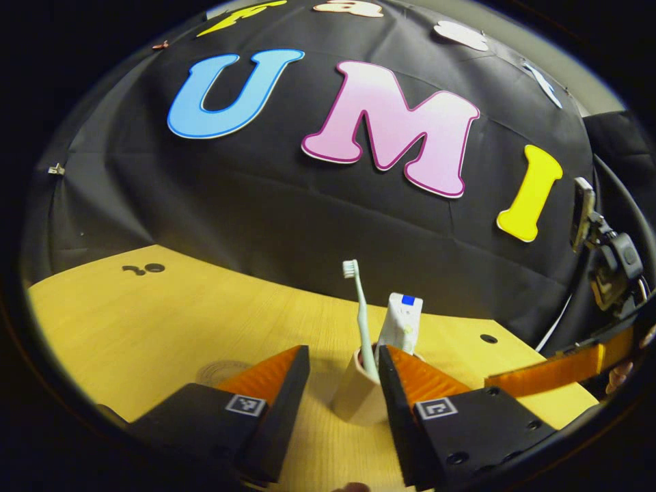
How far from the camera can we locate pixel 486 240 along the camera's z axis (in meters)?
0.43

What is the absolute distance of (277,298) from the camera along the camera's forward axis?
45.6 cm

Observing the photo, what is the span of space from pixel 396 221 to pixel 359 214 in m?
0.08

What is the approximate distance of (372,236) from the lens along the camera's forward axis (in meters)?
0.46

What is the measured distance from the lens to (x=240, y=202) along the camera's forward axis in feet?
1.47

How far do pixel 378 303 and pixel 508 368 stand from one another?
378 mm

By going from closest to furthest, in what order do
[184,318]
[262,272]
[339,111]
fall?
[184,318] < [339,111] < [262,272]

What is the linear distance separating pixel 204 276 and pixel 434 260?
0.54m

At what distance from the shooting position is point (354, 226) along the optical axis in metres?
0.45

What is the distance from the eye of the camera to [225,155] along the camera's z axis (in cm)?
39.8

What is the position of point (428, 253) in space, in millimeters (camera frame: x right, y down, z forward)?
(228, 18, 458)

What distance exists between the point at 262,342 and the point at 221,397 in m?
0.25

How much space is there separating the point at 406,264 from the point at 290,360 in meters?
0.41

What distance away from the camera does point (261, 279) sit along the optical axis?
1.744 ft

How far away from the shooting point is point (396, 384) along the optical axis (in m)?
0.09

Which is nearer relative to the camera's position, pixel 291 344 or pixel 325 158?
pixel 291 344

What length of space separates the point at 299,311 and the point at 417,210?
1.123 ft

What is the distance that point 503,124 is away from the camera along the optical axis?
33.3 cm

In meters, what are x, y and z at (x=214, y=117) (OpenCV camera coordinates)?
(-0.258, -0.317, 0.353)

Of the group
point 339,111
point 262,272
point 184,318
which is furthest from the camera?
point 262,272

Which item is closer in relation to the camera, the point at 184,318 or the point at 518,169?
the point at 184,318

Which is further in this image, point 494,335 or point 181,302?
point 494,335

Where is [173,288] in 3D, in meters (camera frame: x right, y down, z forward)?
(-0.316, 0.094, 0.354)
